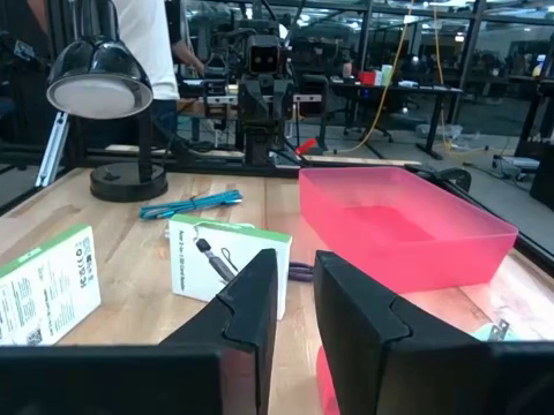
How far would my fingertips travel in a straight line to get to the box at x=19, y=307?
Roughly 253 mm.
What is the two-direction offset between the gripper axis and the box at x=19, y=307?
Left: 189 mm; down: 105 mm.
